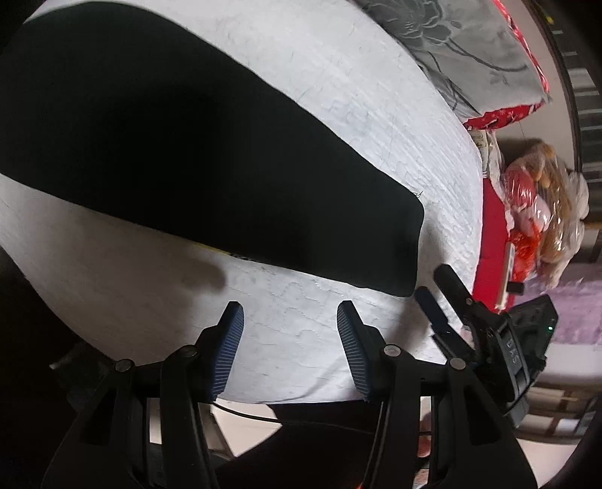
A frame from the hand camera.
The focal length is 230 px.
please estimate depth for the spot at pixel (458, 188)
approximately 30.2 centimetres
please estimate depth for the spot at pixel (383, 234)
approximately 19.8 centimetres
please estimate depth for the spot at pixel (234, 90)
approximately 13.3 centimetres
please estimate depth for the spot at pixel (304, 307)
approximately 17.5 centimetres
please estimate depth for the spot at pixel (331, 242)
approximately 17.3 centimetres
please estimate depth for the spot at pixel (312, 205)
approximately 16.4 centimetres
